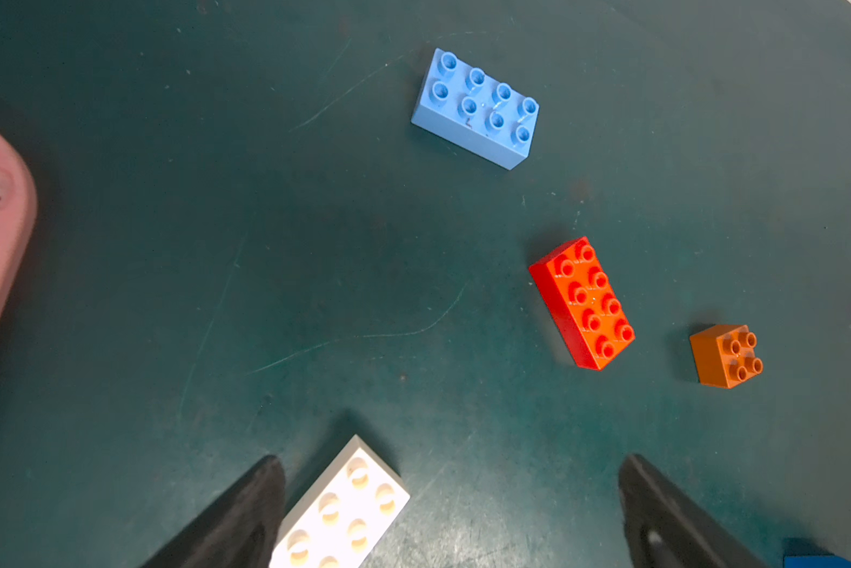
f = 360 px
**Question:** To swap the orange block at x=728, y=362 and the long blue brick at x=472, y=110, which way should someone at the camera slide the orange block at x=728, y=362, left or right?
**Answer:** Left

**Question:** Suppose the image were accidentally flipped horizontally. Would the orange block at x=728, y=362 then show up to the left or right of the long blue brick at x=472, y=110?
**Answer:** Left

